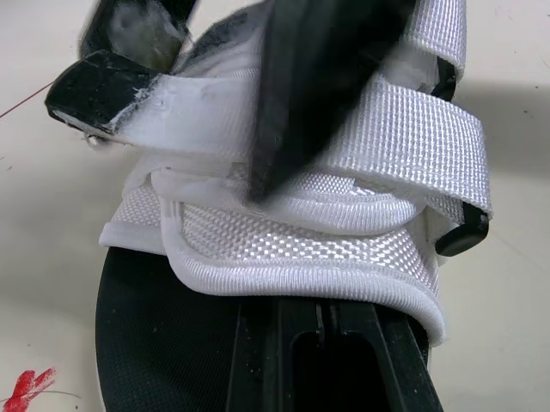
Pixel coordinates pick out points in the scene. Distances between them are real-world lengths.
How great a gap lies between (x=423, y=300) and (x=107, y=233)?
0.084 meters

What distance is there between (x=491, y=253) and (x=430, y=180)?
0.061m

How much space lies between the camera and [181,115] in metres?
0.067

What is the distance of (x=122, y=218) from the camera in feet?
0.316

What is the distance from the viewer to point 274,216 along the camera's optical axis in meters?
0.067

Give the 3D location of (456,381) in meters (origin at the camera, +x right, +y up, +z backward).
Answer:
(0.045, -0.044, -0.083)

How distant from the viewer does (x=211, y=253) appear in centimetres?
7.0

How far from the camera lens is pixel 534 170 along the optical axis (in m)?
0.133

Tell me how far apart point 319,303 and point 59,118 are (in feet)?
0.210

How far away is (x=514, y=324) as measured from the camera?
0.304 feet

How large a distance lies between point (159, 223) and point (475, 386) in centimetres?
8.9

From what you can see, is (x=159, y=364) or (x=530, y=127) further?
(x=530, y=127)

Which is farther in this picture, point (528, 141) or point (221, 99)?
point (528, 141)

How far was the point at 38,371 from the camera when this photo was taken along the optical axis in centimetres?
10.2

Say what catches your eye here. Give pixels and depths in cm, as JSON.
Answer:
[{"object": "black buckle", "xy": [464, 236], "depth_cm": 7.3}]

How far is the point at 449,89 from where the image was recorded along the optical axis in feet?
0.294

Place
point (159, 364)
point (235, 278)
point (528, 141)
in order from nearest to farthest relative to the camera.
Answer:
point (235, 278) → point (159, 364) → point (528, 141)

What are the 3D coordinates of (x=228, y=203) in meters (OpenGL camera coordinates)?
(-0.010, 0.000, -0.071)
